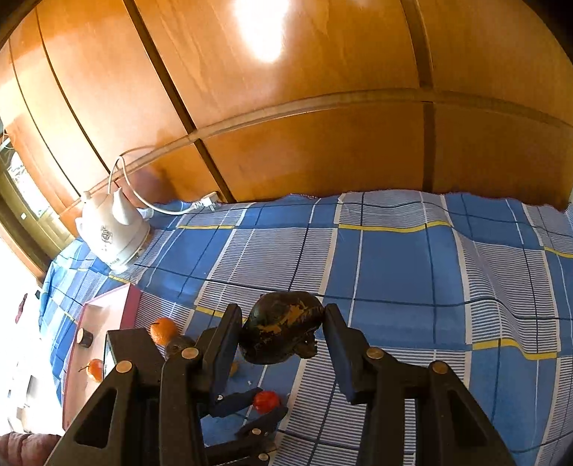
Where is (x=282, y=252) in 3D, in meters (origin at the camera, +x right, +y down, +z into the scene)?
(-0.005, 0.028, 0.321)

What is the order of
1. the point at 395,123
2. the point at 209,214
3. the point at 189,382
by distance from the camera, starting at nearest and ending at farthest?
the point at 189,382 → the point at 395,123 → the point at 209,214

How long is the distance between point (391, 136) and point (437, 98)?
9.6 cm

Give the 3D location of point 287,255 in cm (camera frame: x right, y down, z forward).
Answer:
(0.1, 3.1, 31.5)

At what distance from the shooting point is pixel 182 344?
0.767 ft

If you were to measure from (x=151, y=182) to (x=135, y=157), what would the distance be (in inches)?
3.18

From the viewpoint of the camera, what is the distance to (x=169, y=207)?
54.2 centimetres

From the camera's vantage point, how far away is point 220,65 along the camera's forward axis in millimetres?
269

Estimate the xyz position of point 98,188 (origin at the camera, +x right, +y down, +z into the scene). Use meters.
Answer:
(-0.667, -0.172, 0.599)

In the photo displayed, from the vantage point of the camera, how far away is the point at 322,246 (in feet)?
1.006

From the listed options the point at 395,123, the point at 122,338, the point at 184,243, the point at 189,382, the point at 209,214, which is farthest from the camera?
the point at 209,214

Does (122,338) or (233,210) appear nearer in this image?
(122,338)

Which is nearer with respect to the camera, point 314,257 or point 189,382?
point 189,382

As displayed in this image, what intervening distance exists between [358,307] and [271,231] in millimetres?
184

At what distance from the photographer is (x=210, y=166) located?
433mm

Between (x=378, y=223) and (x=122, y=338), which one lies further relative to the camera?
(x=378, y=223)

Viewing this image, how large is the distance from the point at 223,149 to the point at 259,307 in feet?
1.182

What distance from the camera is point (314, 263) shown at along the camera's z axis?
0.292 metres

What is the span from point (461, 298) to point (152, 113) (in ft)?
1.877

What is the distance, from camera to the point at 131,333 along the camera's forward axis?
0.397 feet

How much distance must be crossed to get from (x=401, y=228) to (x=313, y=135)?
0.615ft

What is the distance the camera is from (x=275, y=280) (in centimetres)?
29.2

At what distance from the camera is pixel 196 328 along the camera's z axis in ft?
0.894
